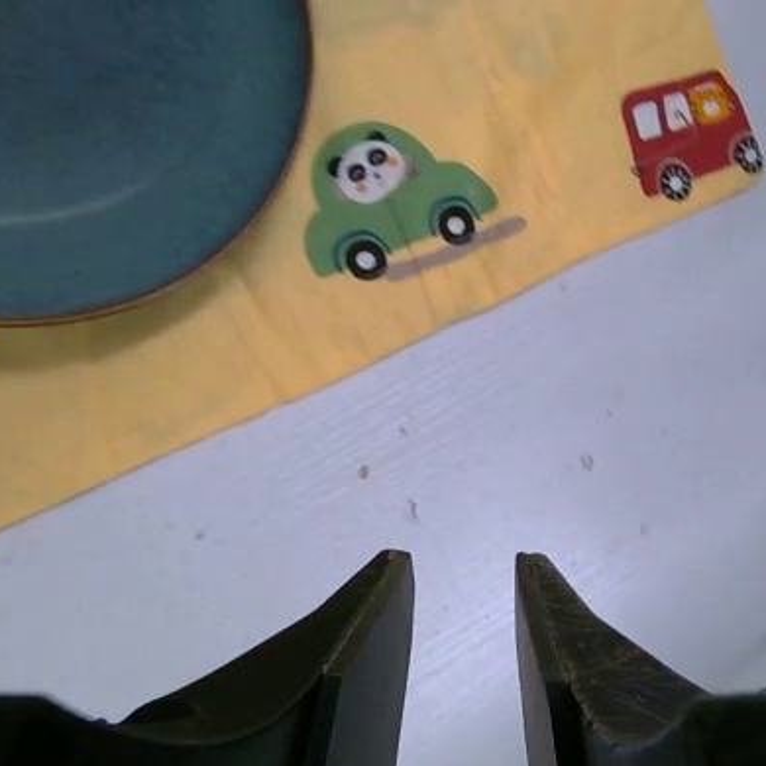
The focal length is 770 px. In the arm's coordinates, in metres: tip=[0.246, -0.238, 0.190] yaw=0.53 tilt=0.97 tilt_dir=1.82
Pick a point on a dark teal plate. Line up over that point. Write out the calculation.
Dark teal plate: pixel (61, 156)
Spot straight below the gripper: (305, 533)
Gap right in the picture: about -0.089 m
Gap up in the picture: about 0.137 m
Picture right, in the arm's axes = (cos(yaw), sin(yaw)) = (cos(0.53), sin(0.53)) = (0.863, 0.506)
Picture up, in the arm's axes = (-sin(yaw), cos(yaw)) = (-0.506, 0.863)
Move = gap right * picture right + gap up * picture up = -0.089 * (0.863, 0.506) + 0.137 * (-0.506, 0.863) = (-0.146, 0.073) m
Target = tip + move = (0.246, -0.238) + (-0.146, 0.073) = (0.100, -0.165) m
Distance to move = sqrt((-0.146)^2 + 0.073^2) = 0.163 m
Lined up before moving (within 0.02 m)? 0.163 >= 0.02, so no
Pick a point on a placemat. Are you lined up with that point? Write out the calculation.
Placemat: pixel (490, 142)
Spot straight below the gripper: (305, 533)
Gap right in the picture: about 0.080 m
Gap up in the picture: about 0.174 m
Picture right, in the arm's axes = (cos(yaw), sin(yaw)) = (cos(0.53), sin(0.53)) = (0.863, 0.506)
Picture up, in the arm's axes = (-sin(yaw), cos(yaw)) = (-0.506, 0.863)
Move = gap right * picture right + gap up * picture up = 0.080 * (0.863, 0.506) + 0.174 * (-0.506, 0.863) = (-0.019, 0.191) m
Target = tip + move = (0.246, -0.238) + (-0.019, 0.191) = (0.227, -0.047) m
Distance to move = sqrt((-0.019)^2 + 0.191^2) = 0.192 m
Lined up (within 0.02 m)? 0.192 >= 0.02, so no
